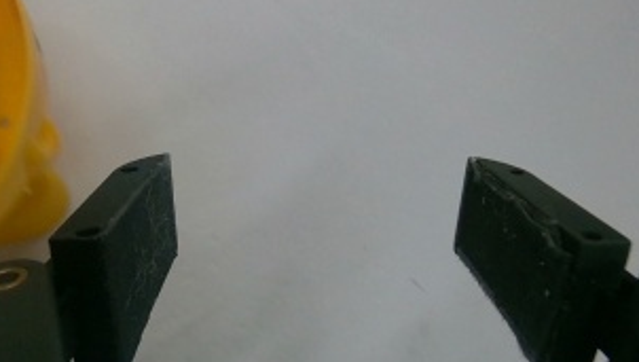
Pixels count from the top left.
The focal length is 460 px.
Q1. Would you say the surface at (504, 168) or the surface at (252, 314) is farther from the camera?
A1. The surface at (252, 314) is deeper.

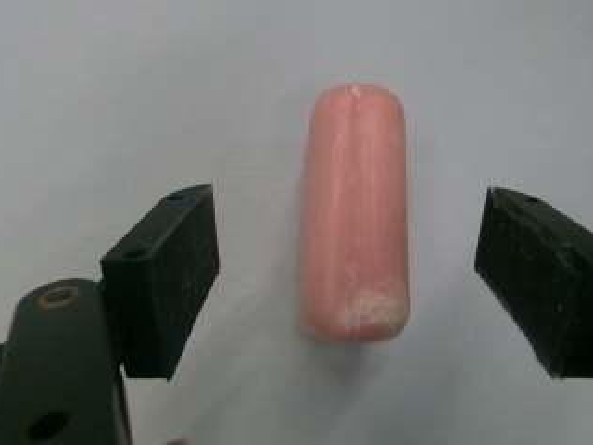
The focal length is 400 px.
Q2. Would you say the surface at (334, 232) or the surface at (25, 286) is farther from the camera?
A2. The surface at (25, 286) is deeper.

